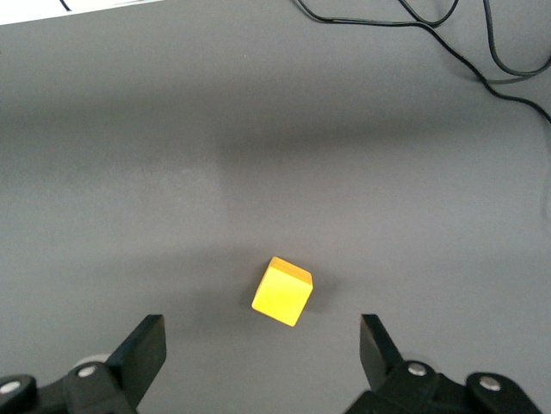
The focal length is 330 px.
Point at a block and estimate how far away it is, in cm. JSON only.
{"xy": [283, 291], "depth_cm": 34.5}
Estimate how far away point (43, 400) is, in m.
0.099
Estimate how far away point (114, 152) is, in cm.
39.7
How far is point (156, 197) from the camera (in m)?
0.399
